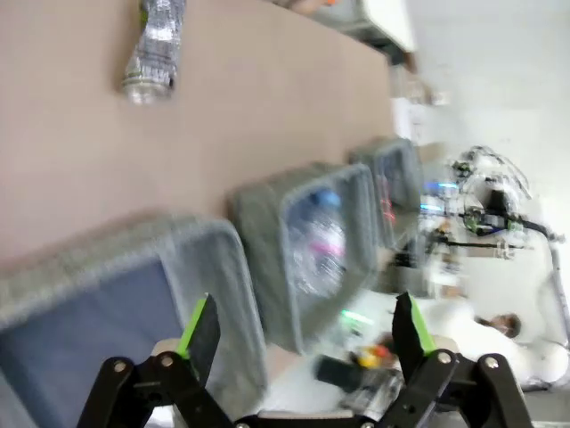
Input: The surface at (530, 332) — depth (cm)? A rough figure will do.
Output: around 273 cm
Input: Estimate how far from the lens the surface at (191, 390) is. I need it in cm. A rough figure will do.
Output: around 8 cm
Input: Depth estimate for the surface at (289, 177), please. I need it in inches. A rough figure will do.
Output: around 18 in
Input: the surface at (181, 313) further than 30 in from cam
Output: no
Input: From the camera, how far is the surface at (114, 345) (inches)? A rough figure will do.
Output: around 10 in
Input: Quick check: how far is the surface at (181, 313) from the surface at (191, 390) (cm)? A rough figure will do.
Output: around 27 cm
